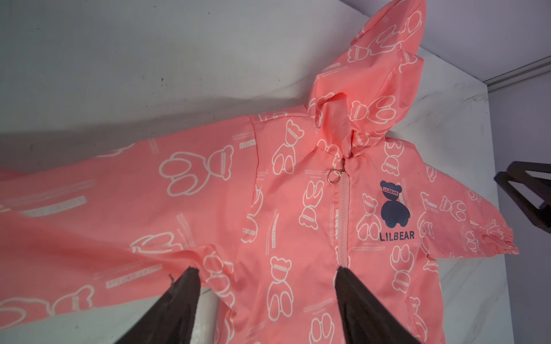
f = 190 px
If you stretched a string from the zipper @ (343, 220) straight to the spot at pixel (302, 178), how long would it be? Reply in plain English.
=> Around 9.8 cm.
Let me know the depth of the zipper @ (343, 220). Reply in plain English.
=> It's about 29.4 cm away.
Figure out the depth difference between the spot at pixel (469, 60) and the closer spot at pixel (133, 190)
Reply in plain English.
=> 34.2 cm behind.
